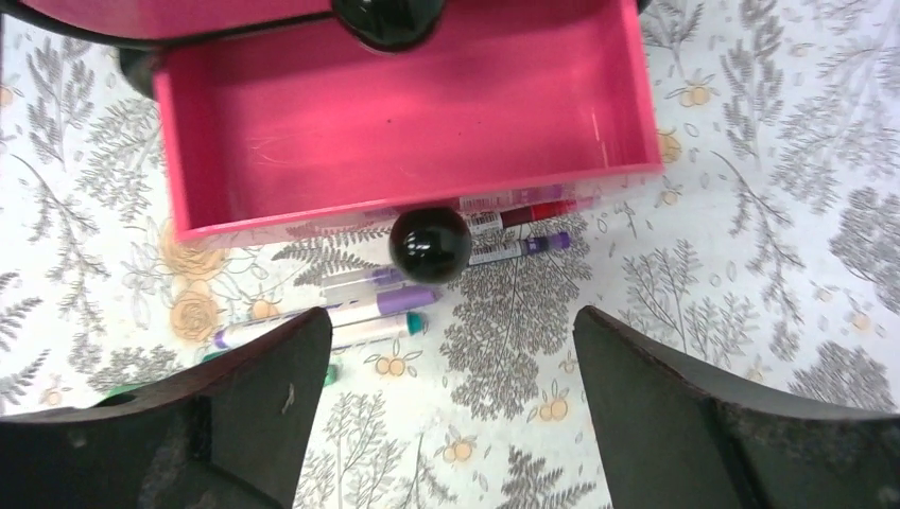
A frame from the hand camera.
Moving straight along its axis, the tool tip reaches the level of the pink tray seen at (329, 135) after 79 millimeters.
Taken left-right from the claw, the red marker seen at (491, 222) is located 22 millimeters right.
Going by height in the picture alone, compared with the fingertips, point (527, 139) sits higher.
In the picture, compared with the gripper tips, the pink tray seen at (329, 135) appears higher.
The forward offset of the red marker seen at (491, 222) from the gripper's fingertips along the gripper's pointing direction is 99 millimeters.
